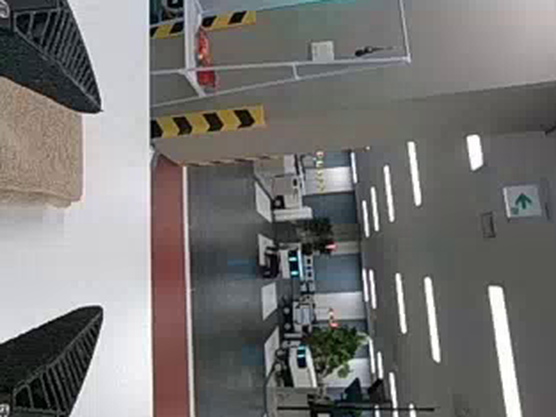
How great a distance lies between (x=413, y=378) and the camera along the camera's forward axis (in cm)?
763.2

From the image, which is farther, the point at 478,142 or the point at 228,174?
the point at 228,174

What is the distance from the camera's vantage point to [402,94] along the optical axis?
210.9 centimetres

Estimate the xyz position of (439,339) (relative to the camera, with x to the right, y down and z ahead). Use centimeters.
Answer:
(236.0, 192.9, 578.8)

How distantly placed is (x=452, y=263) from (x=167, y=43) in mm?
4310

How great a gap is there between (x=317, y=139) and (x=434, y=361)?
16.099 feet

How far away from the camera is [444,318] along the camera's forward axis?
17.957 feet

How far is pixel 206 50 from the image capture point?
2083mm

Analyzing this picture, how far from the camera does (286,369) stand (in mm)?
7047

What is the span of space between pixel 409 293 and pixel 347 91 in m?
6.124

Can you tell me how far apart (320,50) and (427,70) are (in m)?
0.586

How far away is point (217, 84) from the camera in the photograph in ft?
7.335

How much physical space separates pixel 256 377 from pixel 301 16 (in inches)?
189.32

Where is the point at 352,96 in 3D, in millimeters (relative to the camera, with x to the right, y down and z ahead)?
(406, -616, 2143)

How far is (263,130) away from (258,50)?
0.465m

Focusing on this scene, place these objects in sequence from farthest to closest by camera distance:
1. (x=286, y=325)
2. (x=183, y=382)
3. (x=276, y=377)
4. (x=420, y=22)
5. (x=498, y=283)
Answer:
(x=286, y=325)
(x=276, y=377)
(x=498, y=283)
(x=183, y=382)
(x=420, y=22)

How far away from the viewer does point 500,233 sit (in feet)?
11.913

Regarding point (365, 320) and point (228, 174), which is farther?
point (365, 320)

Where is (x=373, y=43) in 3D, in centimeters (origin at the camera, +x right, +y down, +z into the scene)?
(53.3, -92.6, 218.4)

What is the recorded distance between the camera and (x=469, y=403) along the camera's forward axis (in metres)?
4.738

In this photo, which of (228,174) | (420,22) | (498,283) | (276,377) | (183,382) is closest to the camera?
(420,22)

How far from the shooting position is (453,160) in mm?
4611

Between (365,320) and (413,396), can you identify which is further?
(365,320)
